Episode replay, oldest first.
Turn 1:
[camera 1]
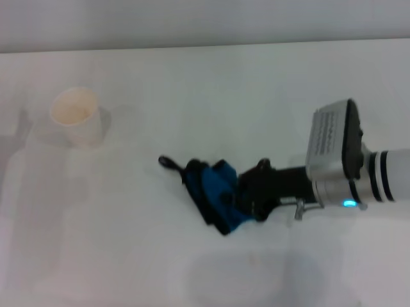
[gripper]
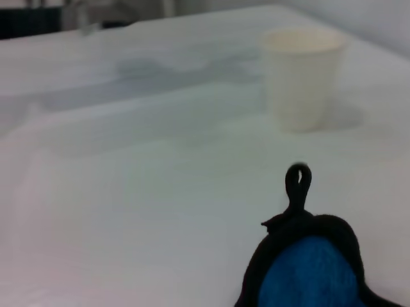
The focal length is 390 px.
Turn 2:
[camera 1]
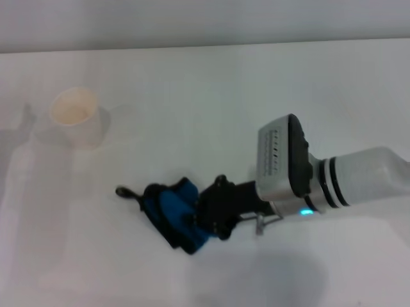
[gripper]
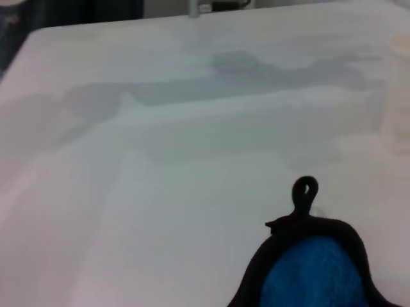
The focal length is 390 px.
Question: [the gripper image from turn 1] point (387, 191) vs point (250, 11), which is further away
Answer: Point (250, 11)

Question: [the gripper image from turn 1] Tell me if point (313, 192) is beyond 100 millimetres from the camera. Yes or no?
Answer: Yes

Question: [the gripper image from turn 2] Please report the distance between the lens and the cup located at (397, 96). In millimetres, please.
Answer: 301 millimetres

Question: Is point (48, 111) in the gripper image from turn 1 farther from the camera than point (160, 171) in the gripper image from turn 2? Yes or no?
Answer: Yes

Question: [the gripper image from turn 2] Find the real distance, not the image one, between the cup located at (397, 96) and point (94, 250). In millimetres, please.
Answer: 247 millimetres

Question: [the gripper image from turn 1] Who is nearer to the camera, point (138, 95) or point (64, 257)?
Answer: Point (64, 257)

